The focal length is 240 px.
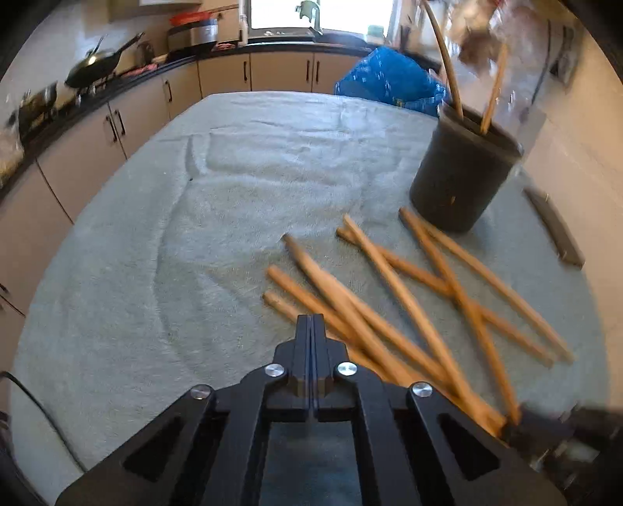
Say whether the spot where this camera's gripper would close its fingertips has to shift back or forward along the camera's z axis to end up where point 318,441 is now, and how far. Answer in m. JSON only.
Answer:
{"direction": "back", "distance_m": 0.033}

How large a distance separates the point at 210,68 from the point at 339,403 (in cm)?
164.0

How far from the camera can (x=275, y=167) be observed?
22.8 centimetres

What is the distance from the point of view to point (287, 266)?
0.160 m

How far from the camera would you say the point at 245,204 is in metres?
0.192

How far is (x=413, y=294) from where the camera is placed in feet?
0.504

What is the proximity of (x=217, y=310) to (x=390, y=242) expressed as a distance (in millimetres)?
135

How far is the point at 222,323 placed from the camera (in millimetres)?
133

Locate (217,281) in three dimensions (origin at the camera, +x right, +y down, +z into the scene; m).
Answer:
(-0.061, 0.014, 0.149)

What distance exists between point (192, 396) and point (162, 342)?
0.079 meters

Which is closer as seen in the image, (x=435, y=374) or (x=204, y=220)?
(x=435, y=374)

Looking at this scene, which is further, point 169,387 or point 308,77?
point 308,77

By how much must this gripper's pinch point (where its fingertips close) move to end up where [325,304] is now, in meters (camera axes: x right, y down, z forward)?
(0.010, -0.007, 0.015)

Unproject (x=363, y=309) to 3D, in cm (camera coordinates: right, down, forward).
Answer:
(3.3, 3.1, 14.2)

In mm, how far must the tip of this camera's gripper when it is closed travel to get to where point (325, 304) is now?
19

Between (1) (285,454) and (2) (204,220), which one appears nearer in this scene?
(1) (285,454)

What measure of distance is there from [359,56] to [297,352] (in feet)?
4.685

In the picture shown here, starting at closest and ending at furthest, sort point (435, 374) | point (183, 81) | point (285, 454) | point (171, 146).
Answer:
1. point (285, 454)
2. point (435, 374)
3. point (171, 146)
4. point (183, 81)

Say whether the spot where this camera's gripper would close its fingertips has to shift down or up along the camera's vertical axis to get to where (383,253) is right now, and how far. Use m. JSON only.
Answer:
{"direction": "up", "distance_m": 0.039}

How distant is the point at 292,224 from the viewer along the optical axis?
18.3cm

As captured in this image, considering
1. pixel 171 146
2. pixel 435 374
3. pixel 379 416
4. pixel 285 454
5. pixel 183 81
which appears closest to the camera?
pixel 379 416

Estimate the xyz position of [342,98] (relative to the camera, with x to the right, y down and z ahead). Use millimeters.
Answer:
(64, -317, 393)

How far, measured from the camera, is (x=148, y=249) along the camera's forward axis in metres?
0.159

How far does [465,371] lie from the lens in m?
0.121

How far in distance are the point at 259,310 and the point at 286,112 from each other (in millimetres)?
319

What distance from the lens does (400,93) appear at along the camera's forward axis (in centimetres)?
58.3
